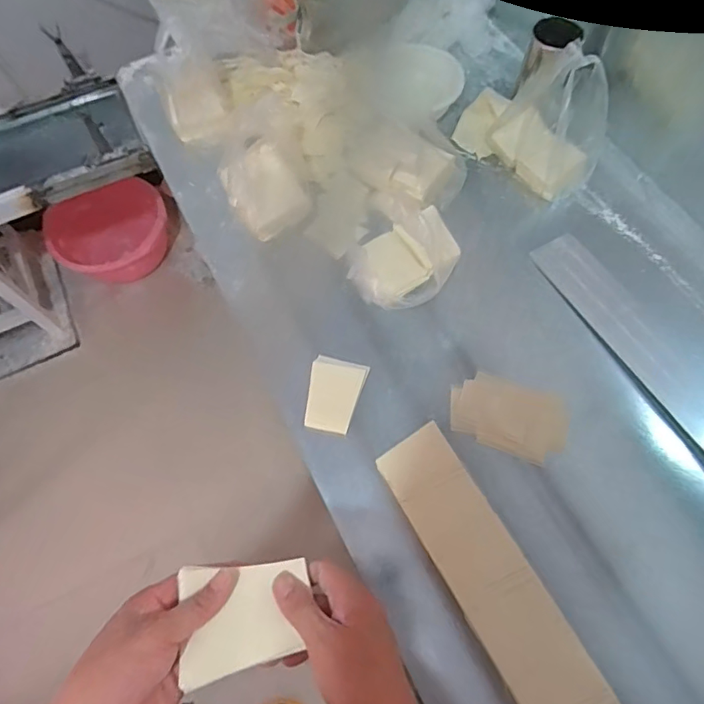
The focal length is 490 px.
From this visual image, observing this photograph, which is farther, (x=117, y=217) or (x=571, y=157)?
(x=117, y=217)

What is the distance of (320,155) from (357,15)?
0.349 metres

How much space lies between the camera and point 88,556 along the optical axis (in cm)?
161.0

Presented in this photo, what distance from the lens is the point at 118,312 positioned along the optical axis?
6.048ft

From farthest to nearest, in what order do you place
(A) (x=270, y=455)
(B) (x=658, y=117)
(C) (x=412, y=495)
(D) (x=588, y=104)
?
1. (A) (x=270, y=455)
2. (B) (x=658, y=117)
3. (D) (x=588, y=104)
4. (C) (x=412, y=495)

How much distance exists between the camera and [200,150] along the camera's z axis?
99.1 centimetres

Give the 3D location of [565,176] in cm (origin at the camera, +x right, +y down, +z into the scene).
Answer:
(39.0, -32.2, 90.1)

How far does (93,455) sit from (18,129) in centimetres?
103.5

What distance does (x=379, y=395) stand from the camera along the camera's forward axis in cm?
79.1

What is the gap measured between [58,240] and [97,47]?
0.681 meters

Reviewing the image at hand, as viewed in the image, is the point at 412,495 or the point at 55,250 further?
the point at 55,250

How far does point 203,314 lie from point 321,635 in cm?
159.1

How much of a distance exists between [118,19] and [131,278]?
0.830 metres

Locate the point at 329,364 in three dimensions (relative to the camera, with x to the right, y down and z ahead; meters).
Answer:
(-0.035, 0.019, 0.775)

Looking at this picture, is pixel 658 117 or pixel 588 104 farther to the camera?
pixel 658 117

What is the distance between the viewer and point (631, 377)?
764 mm

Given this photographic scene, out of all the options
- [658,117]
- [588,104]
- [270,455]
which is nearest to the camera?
[588,104]

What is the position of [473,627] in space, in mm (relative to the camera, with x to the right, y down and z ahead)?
(158, 358, 640)

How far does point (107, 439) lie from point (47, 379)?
318 mm

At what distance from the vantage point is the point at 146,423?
1.647m

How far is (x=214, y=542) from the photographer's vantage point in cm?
140.7

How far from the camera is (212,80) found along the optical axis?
0.953 metres

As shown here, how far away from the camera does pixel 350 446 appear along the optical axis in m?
0.744
